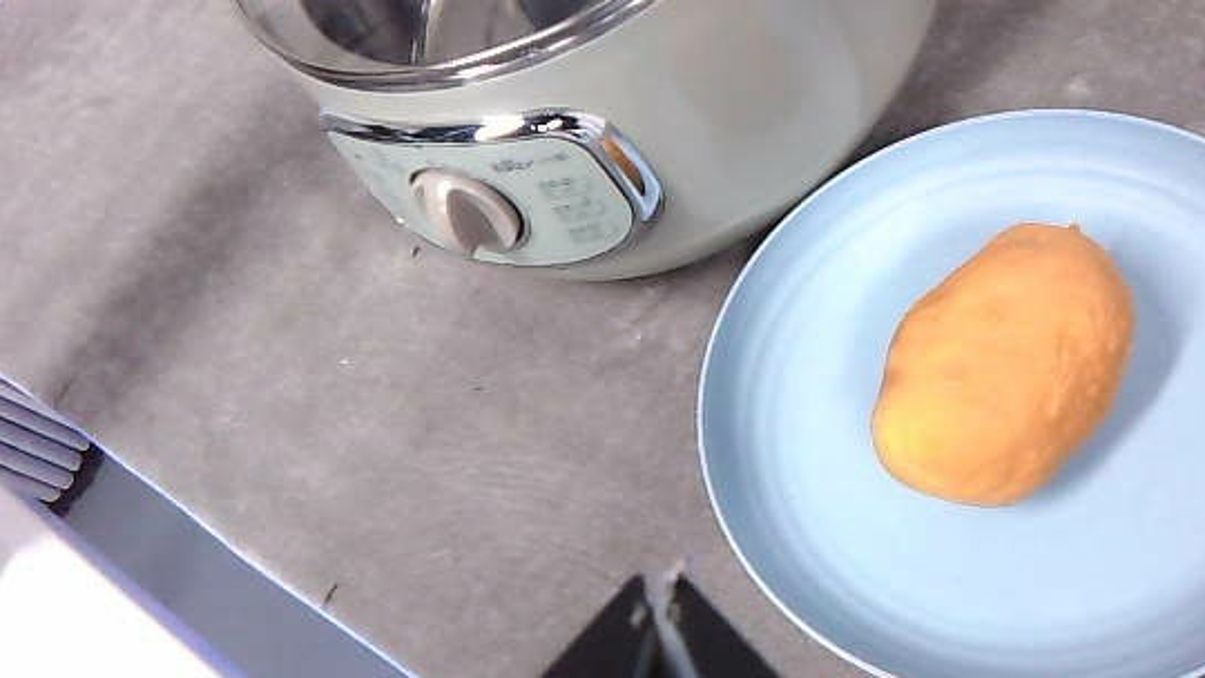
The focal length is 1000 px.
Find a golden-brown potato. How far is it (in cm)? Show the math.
Position in the image: (1003, 362)
Opposite edges: (900, 481), (1109, 255)
Span in pixels = √((1109 - 900)² + (481 - 255)²) = 308 px
Real span ≈ 8.9 cm
Depth = focal length · real span / span in pixels = 1000 · 8.9 / 308 = 28.9 cm
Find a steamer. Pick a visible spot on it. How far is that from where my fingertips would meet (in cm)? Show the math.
Where the fingertips would meet: pixel (657, 601), depth ≈ 13.4 cm
Steamer: pixel (799, 76), depth ≈ 32.6 cm
Ahead = object depth - fingertip depth = 32.6 - 13.4 = 19.2 cm
Right of the fingertips ≈ 4.6 cm
Down from the fingertips ≈ -13.3 cm
Total distance = √(ahead² + right² + down²) = √(19.2² + 4.6² + (-13.3)²) = 23.8 cm
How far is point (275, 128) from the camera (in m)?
0.540
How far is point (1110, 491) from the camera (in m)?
0.308
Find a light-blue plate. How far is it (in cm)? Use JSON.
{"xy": [1177, 589], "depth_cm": 29.1}
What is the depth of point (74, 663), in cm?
43.7
